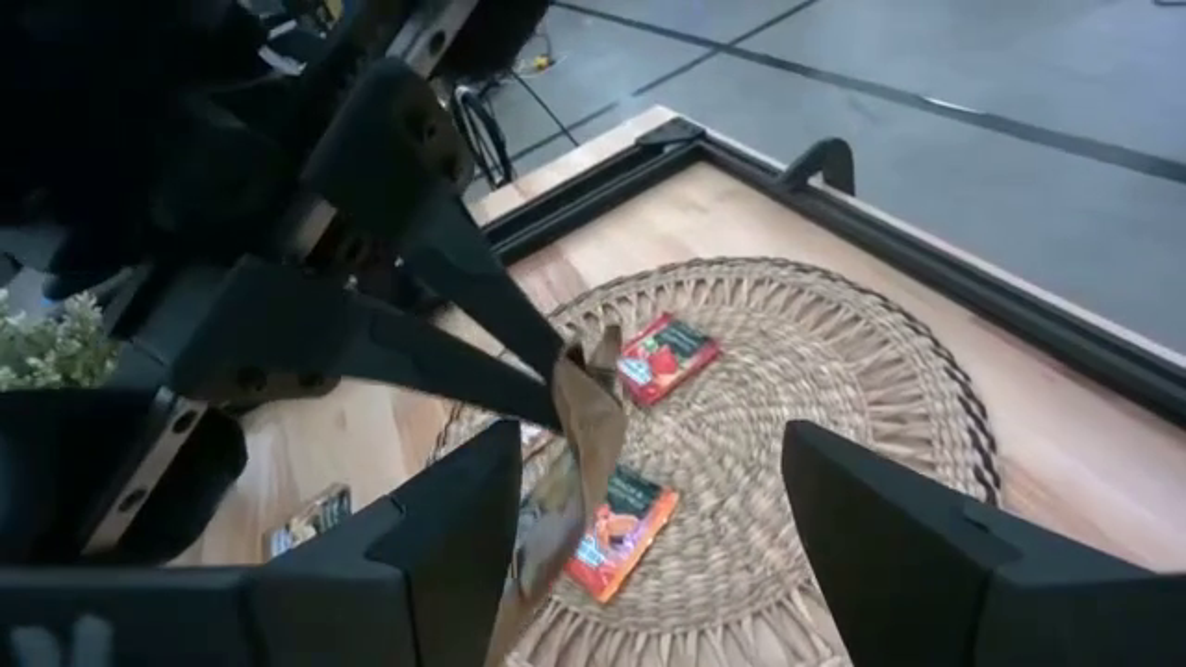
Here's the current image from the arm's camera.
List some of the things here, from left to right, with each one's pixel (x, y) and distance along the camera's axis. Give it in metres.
1. red packet: [636, 508], 0.366 m
2. red packet: [668, 351], 0.451 m
3. round woven placemat: [729, 580], 0.323 m

